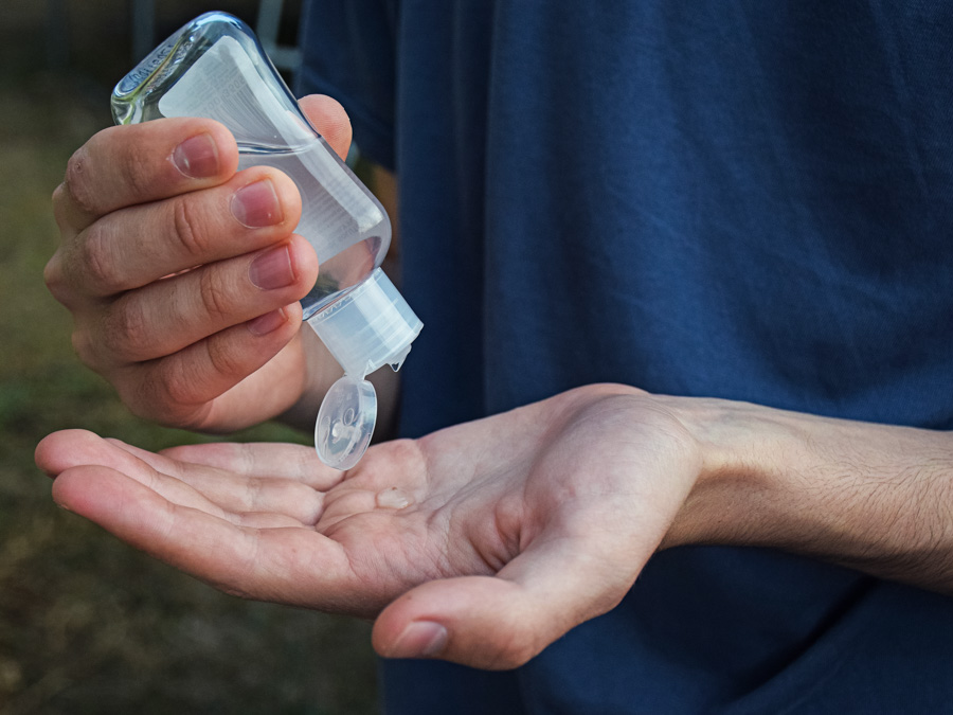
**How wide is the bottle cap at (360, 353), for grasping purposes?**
Roughly 2.5 cm

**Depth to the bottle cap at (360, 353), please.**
Roughly 33.5 cm

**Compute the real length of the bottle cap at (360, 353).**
Roughly 5.2 cm

